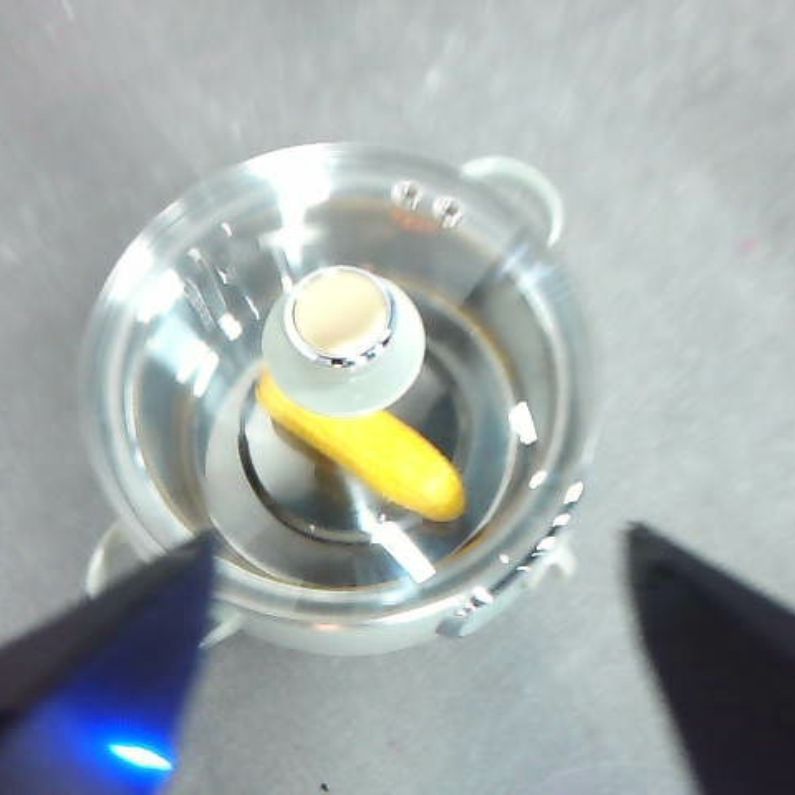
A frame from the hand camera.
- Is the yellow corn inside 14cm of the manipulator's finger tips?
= No
